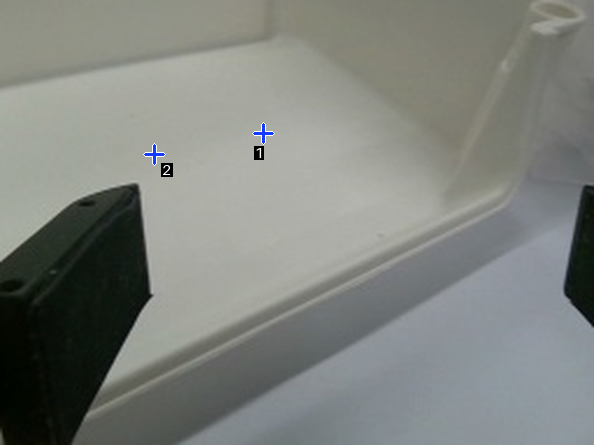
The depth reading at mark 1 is 9.5 inches.
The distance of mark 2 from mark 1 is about 2.1 inches.
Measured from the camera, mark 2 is 8.8 inches away.
